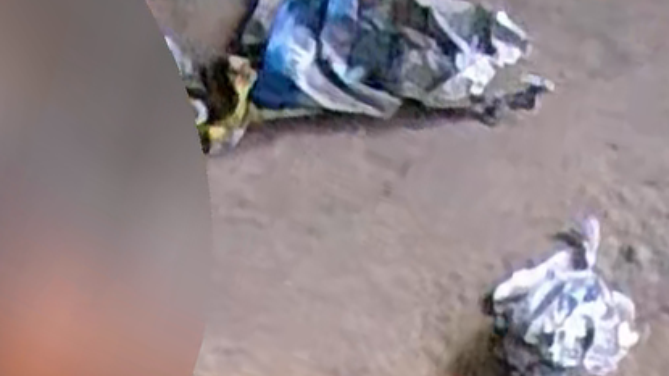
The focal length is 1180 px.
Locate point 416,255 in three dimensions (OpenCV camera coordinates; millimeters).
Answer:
(68, 56, 977)

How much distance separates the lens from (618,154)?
1.047 metres

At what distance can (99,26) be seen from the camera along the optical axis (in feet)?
3.541

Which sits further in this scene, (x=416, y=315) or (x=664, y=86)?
(x=664, y=86)

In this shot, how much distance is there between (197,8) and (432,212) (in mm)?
380

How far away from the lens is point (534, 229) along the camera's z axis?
0.992 m

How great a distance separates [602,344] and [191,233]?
35.0cm

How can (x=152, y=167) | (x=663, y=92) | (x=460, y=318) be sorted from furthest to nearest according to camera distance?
(x=663, y=92), (x=152, y=167), (x=460, y=318)

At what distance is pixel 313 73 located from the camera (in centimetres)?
108.8

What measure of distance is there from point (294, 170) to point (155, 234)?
13.5 centimetres

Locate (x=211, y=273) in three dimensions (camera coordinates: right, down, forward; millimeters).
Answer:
(-101, 70, 972)

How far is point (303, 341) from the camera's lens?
919mm

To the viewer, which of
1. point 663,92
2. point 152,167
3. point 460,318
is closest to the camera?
point 460,318

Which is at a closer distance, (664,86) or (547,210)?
(547,210)

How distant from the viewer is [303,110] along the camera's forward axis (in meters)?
1.066

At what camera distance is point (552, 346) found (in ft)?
2.888

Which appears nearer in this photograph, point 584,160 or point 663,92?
point 584,160

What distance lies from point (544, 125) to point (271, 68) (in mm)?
255

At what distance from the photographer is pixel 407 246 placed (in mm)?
985

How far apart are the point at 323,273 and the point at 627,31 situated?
465 millimetres

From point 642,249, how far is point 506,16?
12.38 inches

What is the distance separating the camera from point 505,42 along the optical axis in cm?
117.8

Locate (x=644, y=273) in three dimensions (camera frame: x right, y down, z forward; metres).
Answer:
(0.260, 0.072, 0.987)
